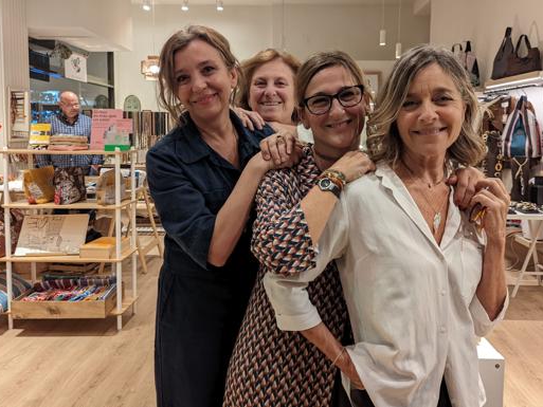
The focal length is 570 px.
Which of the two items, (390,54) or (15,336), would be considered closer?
(15,336)

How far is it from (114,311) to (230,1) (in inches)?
352

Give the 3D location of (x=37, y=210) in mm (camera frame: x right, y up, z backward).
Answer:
(-2268, -72, -5532)

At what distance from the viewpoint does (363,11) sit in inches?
471

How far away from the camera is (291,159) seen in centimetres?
136

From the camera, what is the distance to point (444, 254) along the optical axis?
4.04 ft

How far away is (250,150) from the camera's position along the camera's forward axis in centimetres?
169

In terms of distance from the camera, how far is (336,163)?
49.6 inches

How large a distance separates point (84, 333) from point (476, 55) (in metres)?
6.59

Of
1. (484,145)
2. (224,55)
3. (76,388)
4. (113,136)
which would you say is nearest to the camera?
(484,145)

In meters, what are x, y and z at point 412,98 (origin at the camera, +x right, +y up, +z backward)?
(0.31, 0.23, -1.24)

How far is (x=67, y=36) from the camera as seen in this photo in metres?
8.68

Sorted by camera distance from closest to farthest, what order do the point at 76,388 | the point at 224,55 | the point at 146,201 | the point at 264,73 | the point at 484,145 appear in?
the point at 484,145 → the point at 224,55 → the point at 264,73 → the point at 76,388 → the point at 146,201

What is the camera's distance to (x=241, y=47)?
12.2 meters

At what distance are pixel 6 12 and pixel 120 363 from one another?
5370 mm

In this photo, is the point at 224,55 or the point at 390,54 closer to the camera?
the point at 224,55

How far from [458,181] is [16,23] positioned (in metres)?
7.56

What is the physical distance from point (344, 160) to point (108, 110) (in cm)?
348

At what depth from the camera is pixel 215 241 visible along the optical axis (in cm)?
141

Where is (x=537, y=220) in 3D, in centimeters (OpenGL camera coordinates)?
(243, -16, -514)

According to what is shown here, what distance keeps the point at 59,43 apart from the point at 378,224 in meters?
9.28

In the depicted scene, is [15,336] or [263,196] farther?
[15,336]

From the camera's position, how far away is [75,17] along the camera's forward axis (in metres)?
7.85
